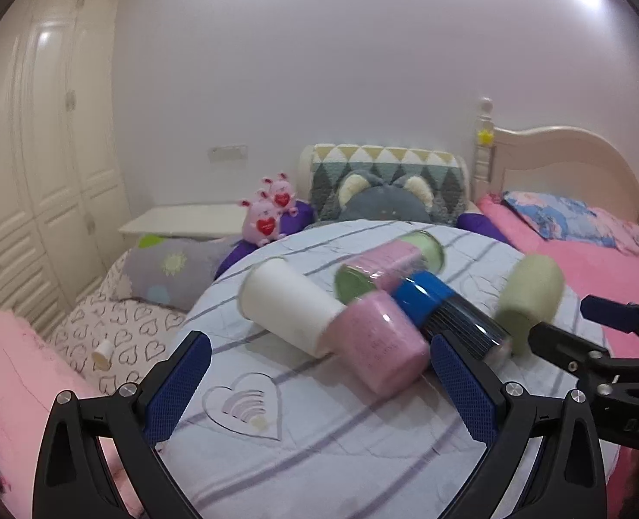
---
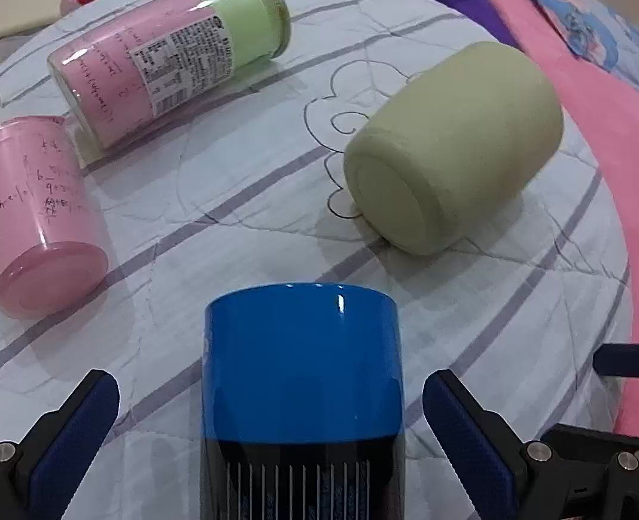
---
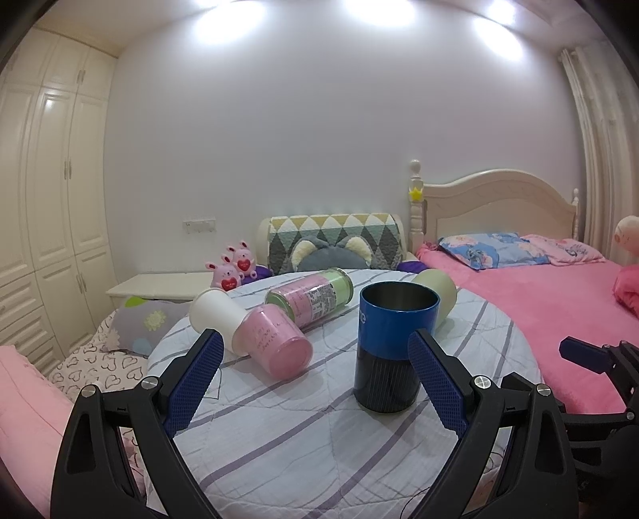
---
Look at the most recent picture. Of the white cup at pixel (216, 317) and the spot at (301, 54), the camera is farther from the spot at (301, 54).
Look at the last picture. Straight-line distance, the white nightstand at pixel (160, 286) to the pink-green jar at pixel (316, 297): 1.321 m.
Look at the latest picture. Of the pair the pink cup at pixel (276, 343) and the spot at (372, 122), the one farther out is the spot at (372, 122).
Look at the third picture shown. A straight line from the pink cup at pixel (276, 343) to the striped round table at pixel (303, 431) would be 0.090 m long.
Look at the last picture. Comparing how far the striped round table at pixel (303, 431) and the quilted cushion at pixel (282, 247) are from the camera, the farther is the quilted cushion.
